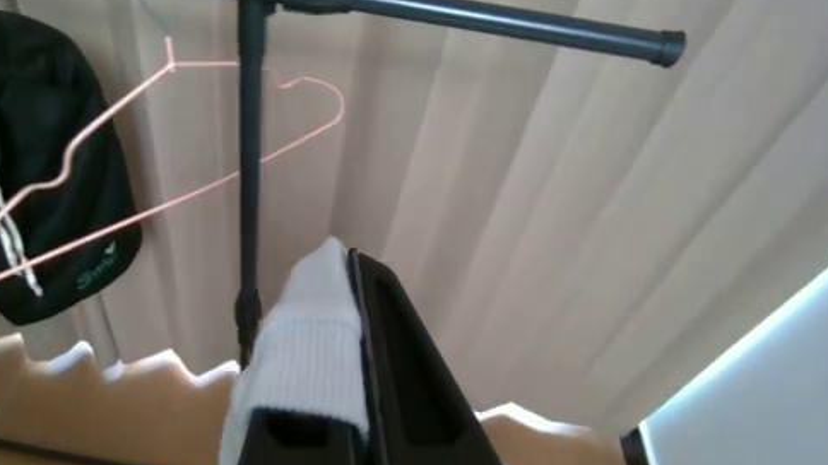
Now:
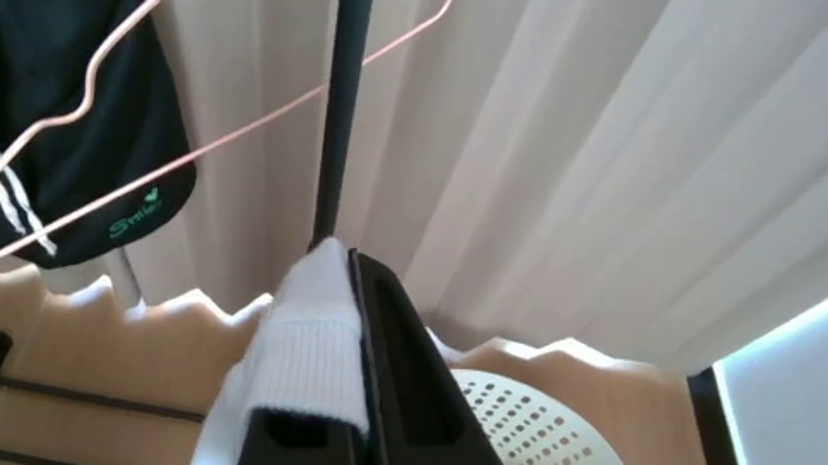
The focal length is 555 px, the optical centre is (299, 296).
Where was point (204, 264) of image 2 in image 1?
[176, 323]
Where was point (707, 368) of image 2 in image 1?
[635, 428]
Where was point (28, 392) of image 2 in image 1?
[1, 449]
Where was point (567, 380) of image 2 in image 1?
[511, 444]
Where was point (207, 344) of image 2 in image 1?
[177, 403]
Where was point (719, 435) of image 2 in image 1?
out of view
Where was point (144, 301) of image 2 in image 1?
[121, 360]
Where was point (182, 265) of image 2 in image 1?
[156, 324]
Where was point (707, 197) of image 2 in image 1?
[600, 268]
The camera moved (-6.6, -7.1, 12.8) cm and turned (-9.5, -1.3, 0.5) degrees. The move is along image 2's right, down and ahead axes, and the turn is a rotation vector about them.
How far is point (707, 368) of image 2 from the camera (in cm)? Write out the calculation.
In image 1: (635, 428)
Lens distortion: small
Corrected for the turn = (635, 428) rotated by (9.5, 1.3, -0.5) degrees = (645, 332)
Parallax in x = 645 - 707 = -62 px
Pixels from centre = 645 - 299 = 346 px
Depth = (focal length * move right - pixels from centre * move ahead) / parallax = (555 * (-6.6) - 346 * 12.8) / (-62) = (-3663 - 4428.8) / (-62) = -8091.8 / (-62) = 130.5 cm
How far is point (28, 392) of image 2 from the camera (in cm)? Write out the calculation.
In image 1: (1, 449)
Lens distortion: small
Corrected for the turn = (1, 449) rotated by (9.5, 1.3, -0.5) degrees = (27, 355)
Parallax in y = 355 - 392 = -37 px
Pixels from centre = 355 - 296 = 59 px
Depth = (focal length * move down - pixels from centre * move ahead) / parallax = (555 * (-7.1) - 59 * 12.8) / (-37) = (-3940.5 - 755.2) / (-37) = -4695.7 / (-37) = 126.9 cm
